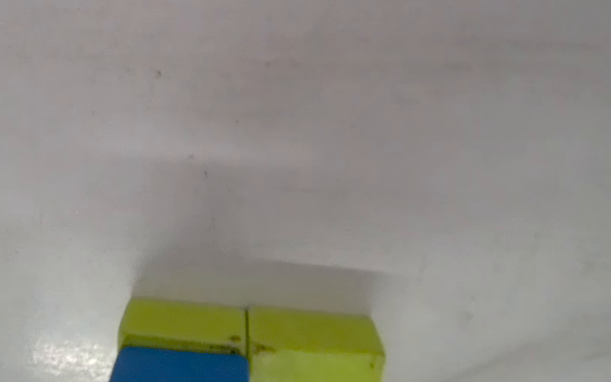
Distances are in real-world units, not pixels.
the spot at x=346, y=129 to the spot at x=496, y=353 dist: 65 mm
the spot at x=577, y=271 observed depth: 132 mm
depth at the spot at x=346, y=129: 115 mm
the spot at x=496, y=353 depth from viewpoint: 137 mm
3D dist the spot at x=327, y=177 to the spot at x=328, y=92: 18 mm
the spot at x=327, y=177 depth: 118 mm
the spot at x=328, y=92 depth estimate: 112 mm
